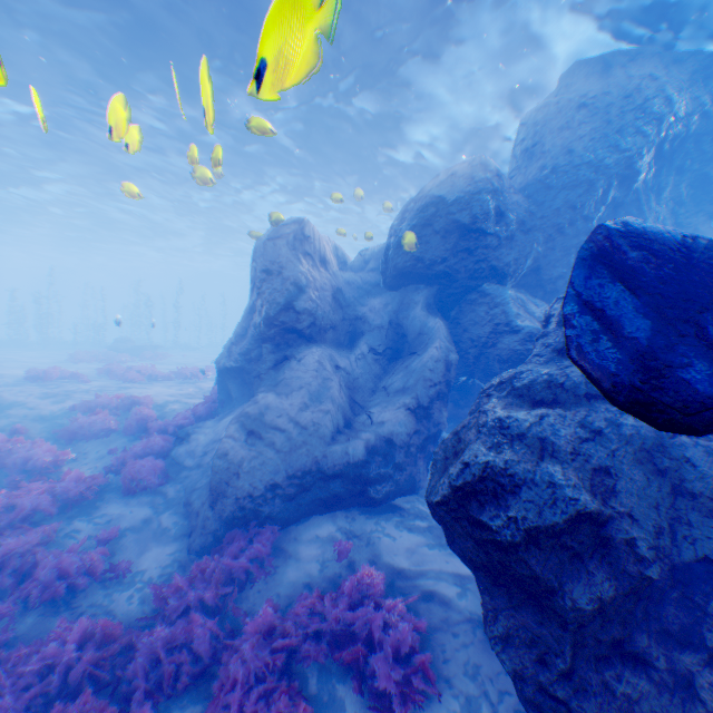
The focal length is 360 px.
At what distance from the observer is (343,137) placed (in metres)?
17.6

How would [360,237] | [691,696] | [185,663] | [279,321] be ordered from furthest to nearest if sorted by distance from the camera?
[360,237]
[279,321]
[185,663]
[691,696]

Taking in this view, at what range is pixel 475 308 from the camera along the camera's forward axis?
10648mm

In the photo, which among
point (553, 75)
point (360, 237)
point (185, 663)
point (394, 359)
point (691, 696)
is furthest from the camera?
point (360, 237)

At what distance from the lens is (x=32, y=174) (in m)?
24.2

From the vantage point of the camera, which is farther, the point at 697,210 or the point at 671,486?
the point at 697,210

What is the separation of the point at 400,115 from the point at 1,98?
17733 mm

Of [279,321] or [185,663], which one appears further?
[279,321]

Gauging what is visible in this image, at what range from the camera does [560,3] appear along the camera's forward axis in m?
10.1

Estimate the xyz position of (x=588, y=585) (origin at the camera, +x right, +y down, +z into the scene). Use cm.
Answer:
(237, 234, 364)

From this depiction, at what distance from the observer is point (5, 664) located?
532 cm

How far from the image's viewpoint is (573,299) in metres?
2.86

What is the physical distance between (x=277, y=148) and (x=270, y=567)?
19.5 m

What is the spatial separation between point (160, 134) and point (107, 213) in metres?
18.8

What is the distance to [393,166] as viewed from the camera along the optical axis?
20.3 metres

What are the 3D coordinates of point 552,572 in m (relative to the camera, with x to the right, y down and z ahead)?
(2.03, 2.24, 3.71)

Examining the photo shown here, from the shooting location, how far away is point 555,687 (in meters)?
3.65

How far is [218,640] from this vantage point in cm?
576

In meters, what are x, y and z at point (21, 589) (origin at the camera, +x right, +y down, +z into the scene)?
(-6.08, 4.24, 6.48)

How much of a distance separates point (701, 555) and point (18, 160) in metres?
33.9

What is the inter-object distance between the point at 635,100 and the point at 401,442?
12657mm

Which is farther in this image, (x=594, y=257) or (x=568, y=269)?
(x=568, y=269)

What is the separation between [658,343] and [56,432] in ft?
51.5
